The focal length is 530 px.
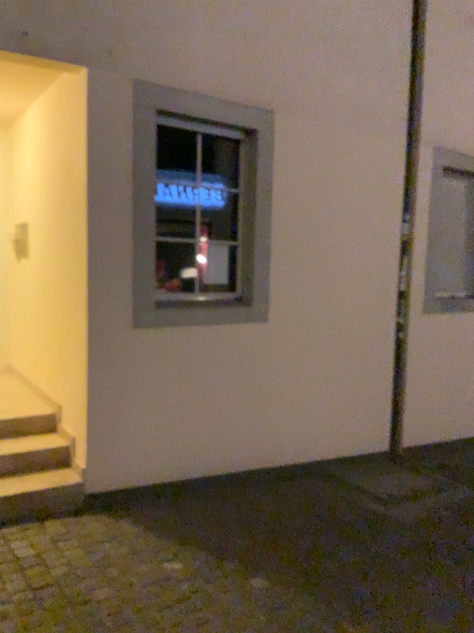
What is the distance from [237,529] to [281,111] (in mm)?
2869

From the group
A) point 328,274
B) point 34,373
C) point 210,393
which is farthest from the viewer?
point 34,373

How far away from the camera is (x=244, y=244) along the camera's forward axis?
3.95 m

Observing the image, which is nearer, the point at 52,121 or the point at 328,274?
the point at 52,121

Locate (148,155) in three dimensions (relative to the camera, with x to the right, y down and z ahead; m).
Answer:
(-0.55, -0.96, 3.35)

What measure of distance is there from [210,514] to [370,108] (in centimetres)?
337

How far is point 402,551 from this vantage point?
310 cm

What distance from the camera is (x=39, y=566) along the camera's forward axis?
102 inches

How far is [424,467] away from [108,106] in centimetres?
396

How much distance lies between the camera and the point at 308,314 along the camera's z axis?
13.9 feet

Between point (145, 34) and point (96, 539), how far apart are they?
296 centimetres

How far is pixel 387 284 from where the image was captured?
4.68 meters

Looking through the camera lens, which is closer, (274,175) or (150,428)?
(150,428)

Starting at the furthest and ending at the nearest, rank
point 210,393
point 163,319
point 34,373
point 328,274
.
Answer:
point 34,373 → point 328,274 → point 210,393 → point 163,319

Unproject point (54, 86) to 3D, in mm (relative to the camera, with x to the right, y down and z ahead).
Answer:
(-1286, -1576, 3773)

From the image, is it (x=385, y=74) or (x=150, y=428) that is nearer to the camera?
(x=150, y=428)

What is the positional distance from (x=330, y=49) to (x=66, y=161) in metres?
2.17

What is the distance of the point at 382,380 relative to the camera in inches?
187

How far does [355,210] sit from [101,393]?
2517 millimetres

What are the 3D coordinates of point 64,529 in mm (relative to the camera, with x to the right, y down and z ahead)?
(-954, 1218, 2961)

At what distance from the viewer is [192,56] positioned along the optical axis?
3.47 metres

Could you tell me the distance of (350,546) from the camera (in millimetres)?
3094

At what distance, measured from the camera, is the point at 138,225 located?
11.0 feet
